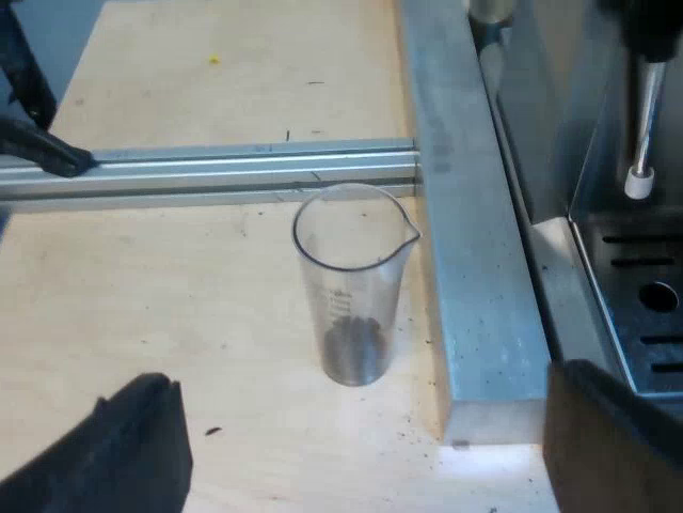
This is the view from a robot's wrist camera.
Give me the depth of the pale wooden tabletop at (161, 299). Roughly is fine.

16 inches or so.

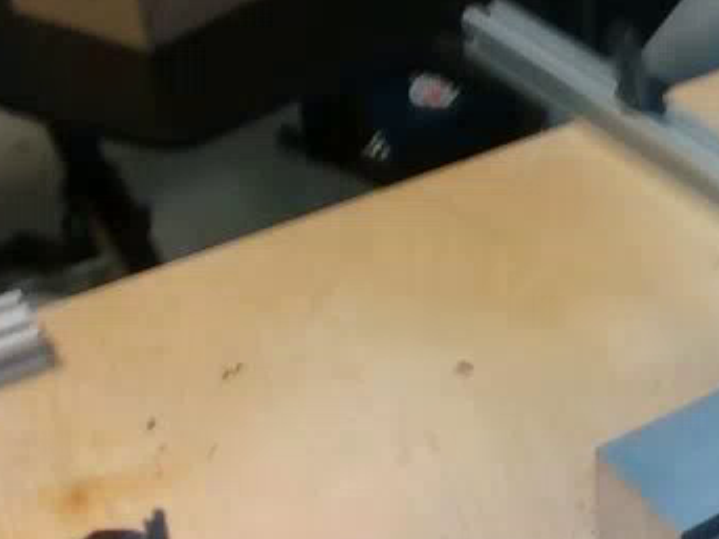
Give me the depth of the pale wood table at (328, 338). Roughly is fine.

24 inches or so.

